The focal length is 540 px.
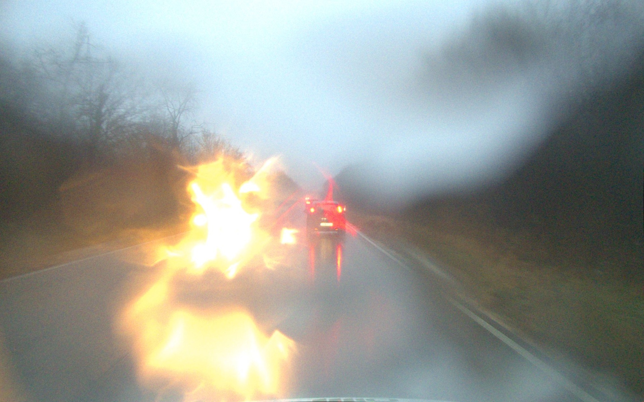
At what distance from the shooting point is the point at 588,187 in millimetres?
13365

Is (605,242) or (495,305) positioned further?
(605,242)

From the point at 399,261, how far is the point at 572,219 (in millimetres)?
5442

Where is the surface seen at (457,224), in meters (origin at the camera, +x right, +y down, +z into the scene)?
(6.55, 1.27, 27.33)

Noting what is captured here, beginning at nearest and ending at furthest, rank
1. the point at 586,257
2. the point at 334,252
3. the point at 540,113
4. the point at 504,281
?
the point at 504,281 → the point at 586,257 → the point at 540,113 → the point at 334,252

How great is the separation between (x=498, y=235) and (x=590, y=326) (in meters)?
13.8

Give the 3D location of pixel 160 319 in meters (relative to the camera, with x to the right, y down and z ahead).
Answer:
(-2.09, 1.45, 6.80)

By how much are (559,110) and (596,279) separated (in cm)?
508

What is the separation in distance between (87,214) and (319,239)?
33.5ft

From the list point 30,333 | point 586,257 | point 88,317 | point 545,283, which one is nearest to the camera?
point 30,333

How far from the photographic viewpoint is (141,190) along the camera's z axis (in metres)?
31.5

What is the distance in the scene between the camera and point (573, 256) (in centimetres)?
1516

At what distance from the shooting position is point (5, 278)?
10218 mm

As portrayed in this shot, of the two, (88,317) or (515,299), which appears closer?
(88,317)

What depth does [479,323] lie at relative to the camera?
7180 millimetres

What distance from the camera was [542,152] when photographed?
15.8 m

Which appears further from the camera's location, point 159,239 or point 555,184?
point 159,239

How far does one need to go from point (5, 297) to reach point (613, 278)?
12.2 meters

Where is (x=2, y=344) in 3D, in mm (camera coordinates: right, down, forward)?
(-3412, 1468, 5690)

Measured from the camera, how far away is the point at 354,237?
21918 millimetres

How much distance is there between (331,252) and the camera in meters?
21.9

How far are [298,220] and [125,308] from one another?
47.7 feet

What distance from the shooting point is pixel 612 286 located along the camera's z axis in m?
10.4
